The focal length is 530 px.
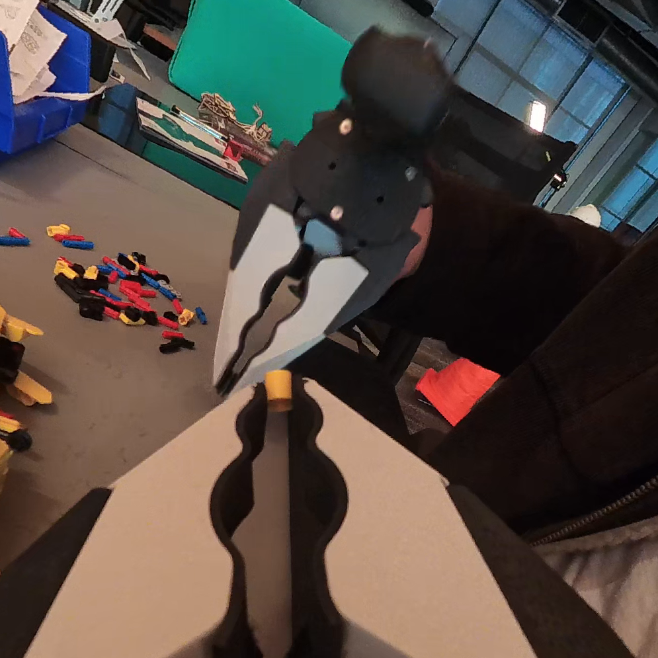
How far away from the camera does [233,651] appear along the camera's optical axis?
64mm

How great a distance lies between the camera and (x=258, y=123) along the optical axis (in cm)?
133.8

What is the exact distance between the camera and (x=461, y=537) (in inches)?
3.21

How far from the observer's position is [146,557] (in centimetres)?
7.4

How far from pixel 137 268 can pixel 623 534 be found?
367mm

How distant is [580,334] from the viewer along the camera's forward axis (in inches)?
11.13

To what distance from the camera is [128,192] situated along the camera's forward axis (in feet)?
1.90

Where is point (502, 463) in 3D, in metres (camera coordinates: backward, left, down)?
(-0.282, -0.091, 0.073)

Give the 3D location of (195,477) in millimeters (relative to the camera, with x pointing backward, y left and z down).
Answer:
(-92, 25, 27)

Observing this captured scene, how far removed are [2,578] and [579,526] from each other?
248 mm

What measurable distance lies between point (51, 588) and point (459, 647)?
0.185 feet

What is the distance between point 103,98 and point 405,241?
2.400 ft

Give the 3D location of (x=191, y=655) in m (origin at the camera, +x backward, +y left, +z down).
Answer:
(-0.059, 0.017, 0.041)

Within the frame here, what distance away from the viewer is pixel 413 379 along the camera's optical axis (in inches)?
102.29

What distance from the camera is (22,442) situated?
6.70 inches

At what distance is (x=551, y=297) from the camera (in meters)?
0.40
